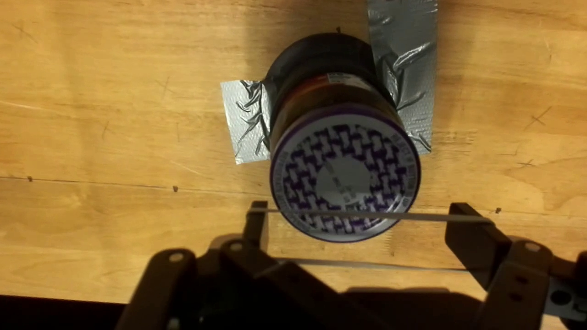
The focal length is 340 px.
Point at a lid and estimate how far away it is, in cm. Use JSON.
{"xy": [345, 161], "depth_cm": 14.1}
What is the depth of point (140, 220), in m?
0.318
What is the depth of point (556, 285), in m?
0.111
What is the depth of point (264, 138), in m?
0.277
